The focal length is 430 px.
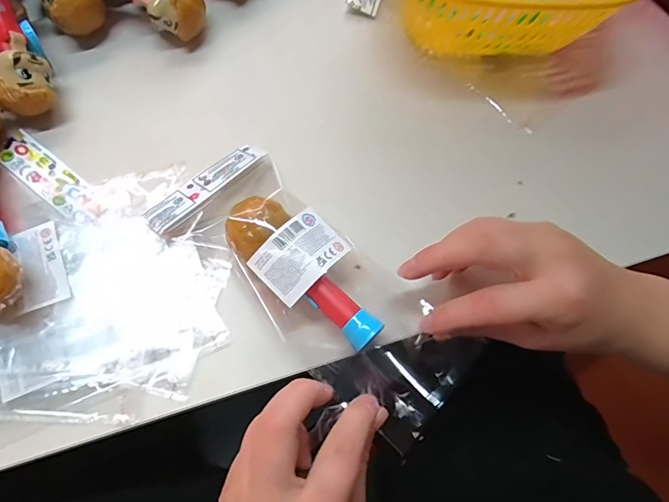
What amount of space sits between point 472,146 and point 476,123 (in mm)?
19

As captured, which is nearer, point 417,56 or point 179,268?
point 179,268

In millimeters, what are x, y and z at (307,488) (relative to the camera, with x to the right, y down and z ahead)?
(-13, 112, 203)

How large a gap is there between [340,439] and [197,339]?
117 millimetres

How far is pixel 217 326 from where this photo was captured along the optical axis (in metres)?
0.28

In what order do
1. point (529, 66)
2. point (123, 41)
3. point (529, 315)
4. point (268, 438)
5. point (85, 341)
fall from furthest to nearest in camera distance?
1. point (529, 66)
2. point (123, 41)
3. point (85, 341)
4. point (529, 315)
5. point (268, 438)

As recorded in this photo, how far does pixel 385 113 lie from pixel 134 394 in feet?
1.00

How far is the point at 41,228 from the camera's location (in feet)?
0.95

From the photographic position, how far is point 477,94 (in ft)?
1.25

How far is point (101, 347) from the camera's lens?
0.877 feet

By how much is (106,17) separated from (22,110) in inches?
4.85

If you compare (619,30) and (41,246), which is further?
(619,30)

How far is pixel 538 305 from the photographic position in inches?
9.45

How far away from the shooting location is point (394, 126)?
1.309 ft

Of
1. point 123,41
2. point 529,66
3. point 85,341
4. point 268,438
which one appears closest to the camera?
point 268,438

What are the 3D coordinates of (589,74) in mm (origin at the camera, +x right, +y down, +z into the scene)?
(222, -155, 398)

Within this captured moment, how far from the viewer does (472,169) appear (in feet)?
1.30

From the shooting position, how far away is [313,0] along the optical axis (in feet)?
1.31

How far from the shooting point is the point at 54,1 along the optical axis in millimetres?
318

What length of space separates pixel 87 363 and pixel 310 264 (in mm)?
155

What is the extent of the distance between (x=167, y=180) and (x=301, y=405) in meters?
0.20

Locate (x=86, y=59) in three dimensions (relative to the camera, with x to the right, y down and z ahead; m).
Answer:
(-0.209, -0.161, 0.349)

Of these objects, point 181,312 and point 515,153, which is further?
point 515,153
